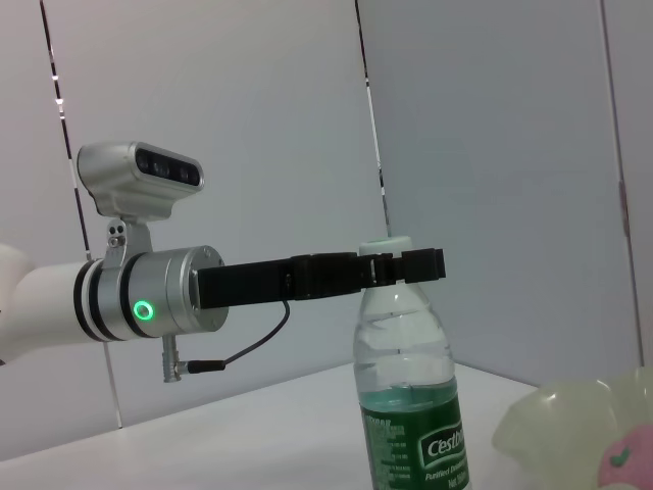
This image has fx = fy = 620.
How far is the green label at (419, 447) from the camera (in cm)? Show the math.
Real size ≈ 5.5 cm
Edges: (369, 454), (463, 442)
Size in the image = √((463 - 369)² + (454 - 442)²) = 95 px
Distance from the camera = focal length × real size / size in the image = 620 × 5.5 / 95 = 35.9 cm
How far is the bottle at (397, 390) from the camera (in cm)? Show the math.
Real size ≈ 5.6 cm
Edges: (359, 396), (455, 382)
Size in the image = √((455 - 359)² + (396 - 382)²) = 97 px
Distance from the camera = focal length × real size / size in the image = 620 × 5.6 / 97 = 35.8 cm
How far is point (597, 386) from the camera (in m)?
0.514
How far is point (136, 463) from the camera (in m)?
0.627
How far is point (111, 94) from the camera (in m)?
0.744
